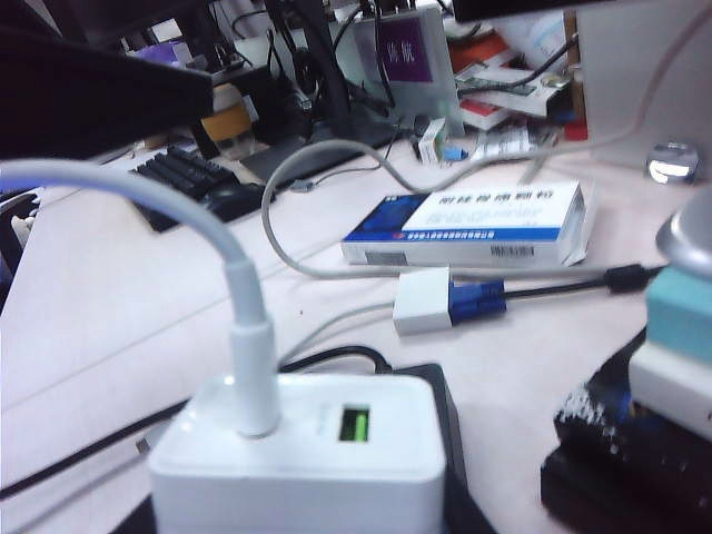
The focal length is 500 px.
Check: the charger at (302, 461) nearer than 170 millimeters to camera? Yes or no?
yes

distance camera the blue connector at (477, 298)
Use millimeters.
340 millimeters

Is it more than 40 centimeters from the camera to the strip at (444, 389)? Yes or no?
no

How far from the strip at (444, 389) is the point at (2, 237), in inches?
67 inches

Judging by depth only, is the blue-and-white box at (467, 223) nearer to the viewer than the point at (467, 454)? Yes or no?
no

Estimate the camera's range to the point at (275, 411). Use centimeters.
8 centimeters

